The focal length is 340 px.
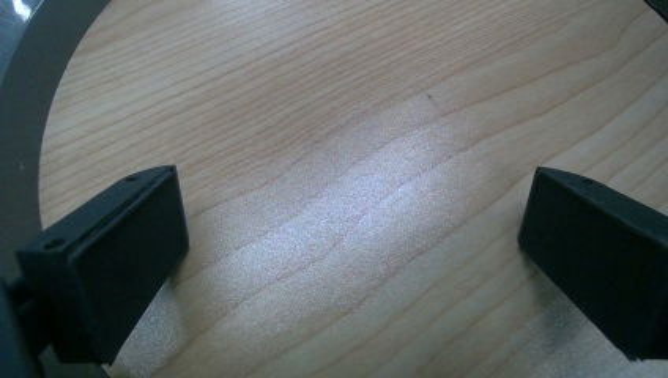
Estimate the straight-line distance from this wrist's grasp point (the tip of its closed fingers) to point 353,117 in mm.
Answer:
20

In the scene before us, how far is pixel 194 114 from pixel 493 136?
0.098 metres

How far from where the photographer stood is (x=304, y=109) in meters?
0.113

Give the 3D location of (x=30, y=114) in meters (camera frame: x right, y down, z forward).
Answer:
(-0.095, -0.024, 0.106)

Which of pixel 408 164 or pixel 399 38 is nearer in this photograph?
pixel 408 164

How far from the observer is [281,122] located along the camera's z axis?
0.111m

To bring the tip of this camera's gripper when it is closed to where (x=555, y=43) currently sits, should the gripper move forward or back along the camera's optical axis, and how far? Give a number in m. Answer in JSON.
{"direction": "forward", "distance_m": 0.020}

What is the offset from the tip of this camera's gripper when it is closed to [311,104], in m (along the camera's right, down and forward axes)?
(-0.012, -0.023, 0.006)

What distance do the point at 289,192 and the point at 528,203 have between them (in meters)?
0.064

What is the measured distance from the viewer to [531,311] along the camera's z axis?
90 millimetres

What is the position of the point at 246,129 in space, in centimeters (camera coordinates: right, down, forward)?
(-2.8, -1.9, 11.0)

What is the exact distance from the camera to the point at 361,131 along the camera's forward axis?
0.110 metres

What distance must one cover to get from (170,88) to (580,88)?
0.142m

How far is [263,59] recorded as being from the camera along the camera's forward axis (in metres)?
0.121

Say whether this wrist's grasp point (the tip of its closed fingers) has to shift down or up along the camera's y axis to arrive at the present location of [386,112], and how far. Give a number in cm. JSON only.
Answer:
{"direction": "up", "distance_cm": 2.1}

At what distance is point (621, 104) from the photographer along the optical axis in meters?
0.117

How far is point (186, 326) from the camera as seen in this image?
0.285ft

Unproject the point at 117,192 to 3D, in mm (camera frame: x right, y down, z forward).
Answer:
(-44, 1, 69)

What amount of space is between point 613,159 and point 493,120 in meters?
0.039

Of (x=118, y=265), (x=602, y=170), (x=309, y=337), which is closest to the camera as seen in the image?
(x=118, y=265)

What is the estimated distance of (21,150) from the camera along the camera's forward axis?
0.332ft

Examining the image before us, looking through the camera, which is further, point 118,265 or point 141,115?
point 141,115

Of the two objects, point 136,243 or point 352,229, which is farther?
point 352,229

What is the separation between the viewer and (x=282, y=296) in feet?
0.296

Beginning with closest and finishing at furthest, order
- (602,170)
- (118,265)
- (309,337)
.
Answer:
(118,265), (309,337), (602,170)

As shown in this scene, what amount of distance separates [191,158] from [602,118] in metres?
0.136

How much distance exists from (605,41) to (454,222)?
0.099 m
